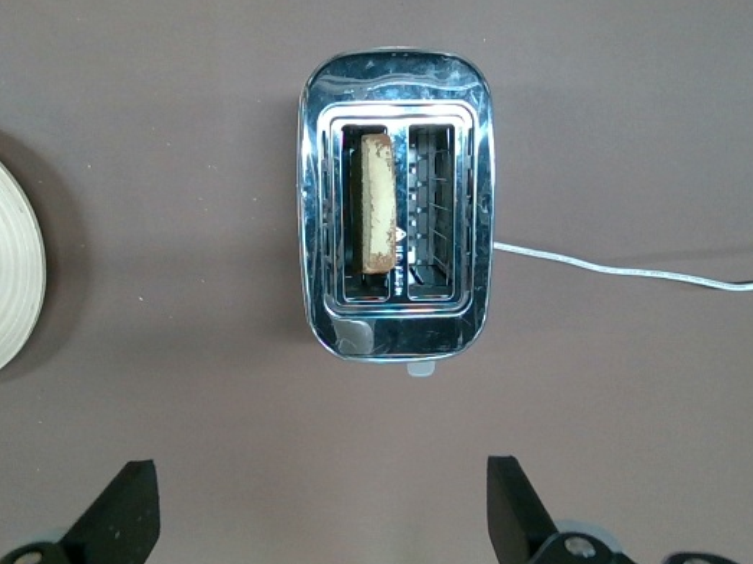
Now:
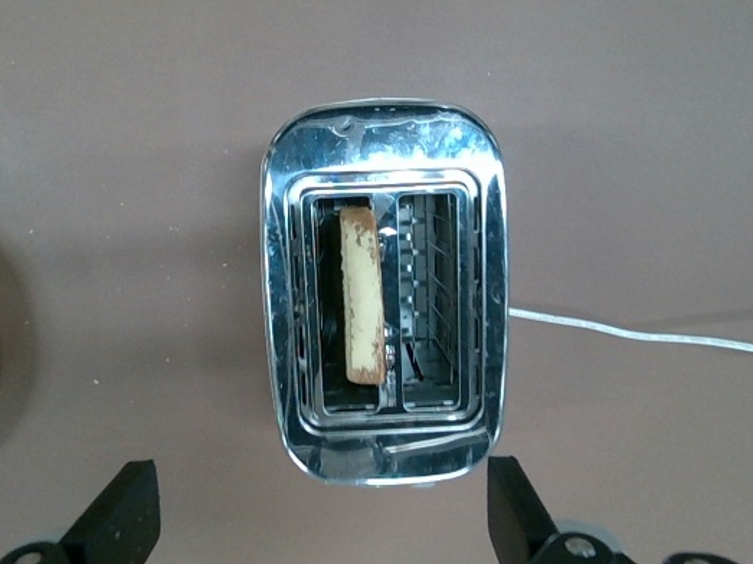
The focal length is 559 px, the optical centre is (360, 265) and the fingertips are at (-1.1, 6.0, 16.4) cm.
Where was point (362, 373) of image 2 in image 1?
[378, 257]
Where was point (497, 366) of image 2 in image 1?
[484, 264]
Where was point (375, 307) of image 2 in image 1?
[390, 204]
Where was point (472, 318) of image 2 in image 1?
[465, 226]
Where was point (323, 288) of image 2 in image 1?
[346, 203]
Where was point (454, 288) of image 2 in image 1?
[450, 203]
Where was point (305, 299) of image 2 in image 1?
[332, 207]
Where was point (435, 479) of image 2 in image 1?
[433, 358]
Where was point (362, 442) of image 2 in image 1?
[374, 324]
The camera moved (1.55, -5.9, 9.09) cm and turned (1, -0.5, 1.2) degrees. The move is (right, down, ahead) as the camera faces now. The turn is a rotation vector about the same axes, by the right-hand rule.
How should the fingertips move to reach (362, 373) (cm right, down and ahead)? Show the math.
Match in image 1: (378, 257)
Lens distortion: small
With the camera's turn undone = (378, 257) rotated by (-1, 0.5, -1.2) degrees = (383, 266)
Parallax in y = 266 − 373 = -107 px
Pixels from centre = 266 − 265 = 1 px
Depth = (focal length × move down − pixels from centre × move ahead) / parallax = (559 × (-5.9) − 1 × 9.09) / (-107) = (-3298.1 − 9.09) / (-107) = -3307.19 / (-107) = 30.9 cm
Right of the camera = (x − centre x) × depth / focal length = (362 − 360) × 30.9 / 559 = 0.1 cm
Down from the camera = (y − centre y) × depth / focal length = (373 − 265) × 30.9 / 559 = 6.0 cm
From the fingertips = (right, down, depth) − fingertips = (0.1, 6.0, 30.9) − (-1.1, 6.0, 16.4) = (1.2, 0.0, 14.5) cm
Would closing now pinch that exact spot? no
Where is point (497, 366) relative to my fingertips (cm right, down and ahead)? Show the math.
Match in image 1: (484, 264)
Lens distortion: small
With the camera's turn undone = (484, 264) rotated by (-1, 0.5, -1.2) degrees = (489, 271)
Parallax in y = 271 − 366 = -95 px
Pixels from centre = 271 − 265 = 6 px
Depth = (focal length × move down − pixels from centre × move ahead) / parallax = (559 × (-5.9) − 6 × 9.09) / (-95) = (-3298.1 − 54.54) / (-95) = -3352.64 / (-95) = 35.3 cm
Right of the camera = (x − centre x) × depth / focal length = (497 − 360) × 35.3 / 559 = 8.7 cm
Down from the camera = (y − centre y) × depth / focal length = (366 − 265) × 35.3 / 559 = 6.4 cm
From the fingertips = (right, down, depth) − fingertips = (8.7, 6.4, 35.3) − (-1.1, 6.0, 16.4) = (9.8, 0.4, 18.9) cm
Would closing now pinch that exact spot? no
